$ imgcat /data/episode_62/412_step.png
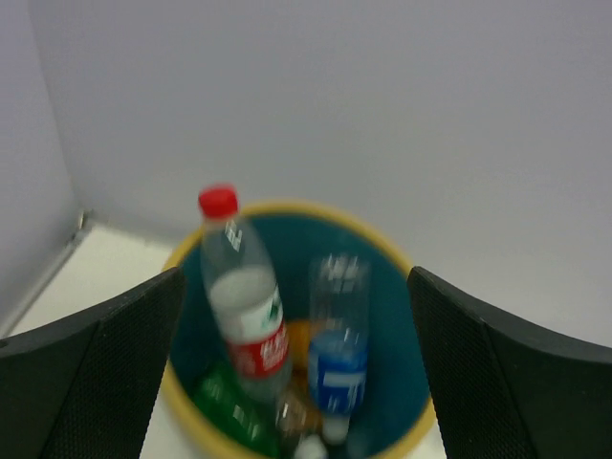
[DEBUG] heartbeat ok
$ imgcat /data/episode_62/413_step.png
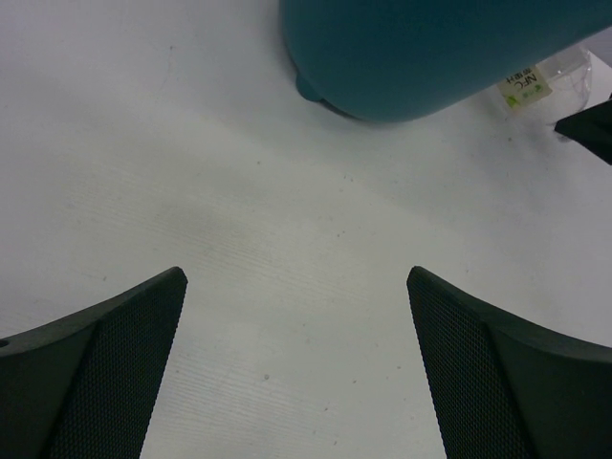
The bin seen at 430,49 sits 23.1 cm from the camera.
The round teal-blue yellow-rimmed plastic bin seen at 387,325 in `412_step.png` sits 38.8 cm from the camera.
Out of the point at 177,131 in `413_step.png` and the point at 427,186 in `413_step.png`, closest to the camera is the point at 177,131 in `413_step.png`.
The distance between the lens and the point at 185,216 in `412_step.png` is 62.6 cm.
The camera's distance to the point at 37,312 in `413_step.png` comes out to 26.6 cm.
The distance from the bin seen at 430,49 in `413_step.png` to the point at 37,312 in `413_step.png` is 32.4 cm.
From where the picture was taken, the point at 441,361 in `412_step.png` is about 10.4 cm away.
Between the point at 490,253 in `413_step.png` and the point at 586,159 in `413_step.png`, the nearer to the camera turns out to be the point at 490,253 in `413_step.png`.
